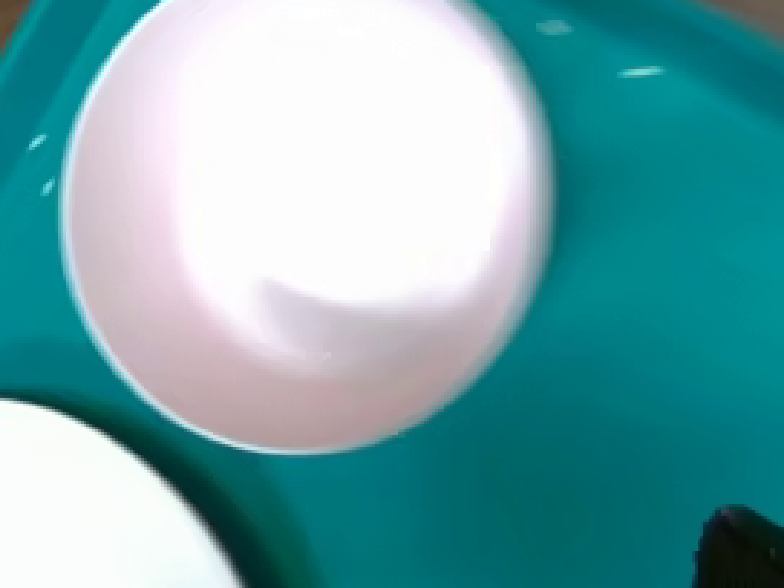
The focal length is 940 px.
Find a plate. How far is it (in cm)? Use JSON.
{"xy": [47, 560], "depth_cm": 27.7}
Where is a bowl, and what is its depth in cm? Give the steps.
Position in the image: (306, 191)
Edge pixels: (61, 201), (549, 201)
Apparent span = 549 - 61 = 488 px
Real span ≈ 12.3 cm
Distance from the camera = focal length × real span / apparent span = 940 × 12.3 / 488 = 23.7 cm
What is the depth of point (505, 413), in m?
0.25
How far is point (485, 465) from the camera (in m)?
0.25
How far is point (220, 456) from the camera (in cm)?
27.2
